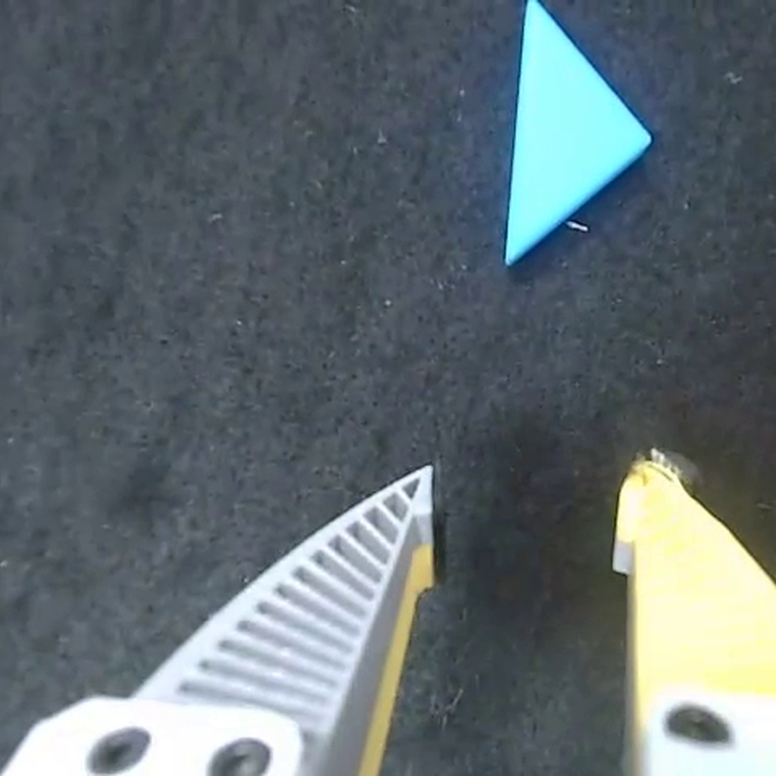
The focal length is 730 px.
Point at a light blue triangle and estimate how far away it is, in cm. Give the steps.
Location: (569, 136)
Edges: (514, 132), (650, 144)
Size in pixels = sqrt((650 - 514)^2 + (144 - 132)^2) = 137 px
Physical size: about 2.5 cm
Depth = focal length * physical size / size in pixels = 730 * 2.5 / 137 = 13.3 cm
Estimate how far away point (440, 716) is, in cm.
14.6
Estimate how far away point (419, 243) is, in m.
0.145
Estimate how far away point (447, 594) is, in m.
0.145
